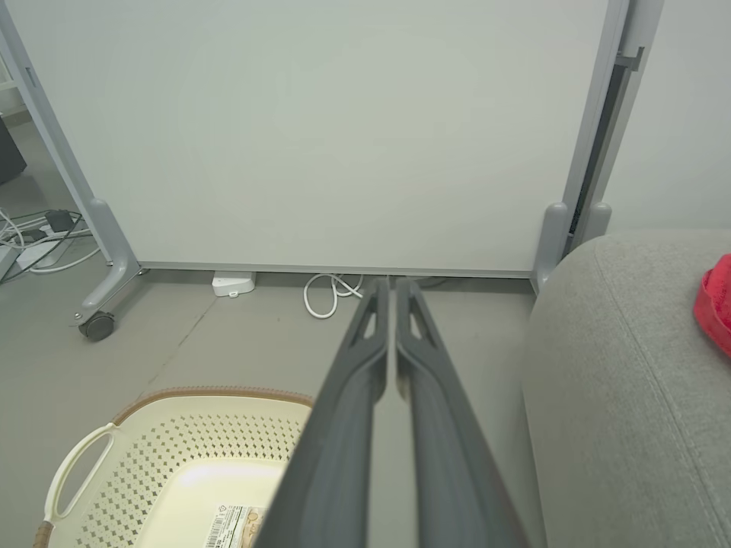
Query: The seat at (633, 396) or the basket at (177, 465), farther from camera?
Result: the basket
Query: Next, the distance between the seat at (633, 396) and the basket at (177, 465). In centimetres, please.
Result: ~58.9 cm
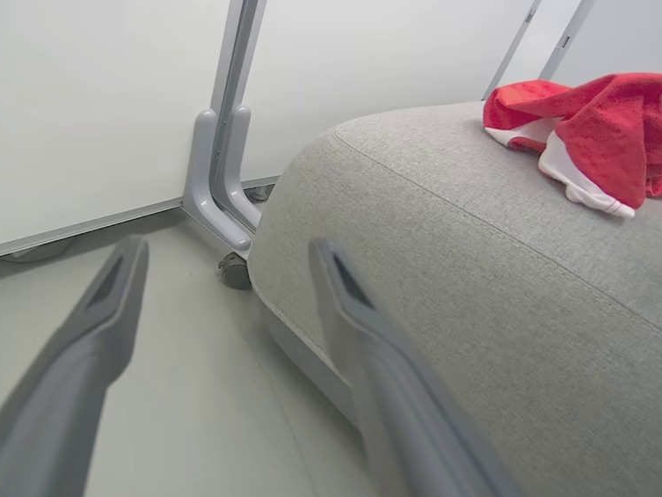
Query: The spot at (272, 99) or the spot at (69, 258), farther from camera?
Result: the spot at (272, 99)
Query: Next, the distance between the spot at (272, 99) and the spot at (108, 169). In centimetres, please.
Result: ~32.8 cm
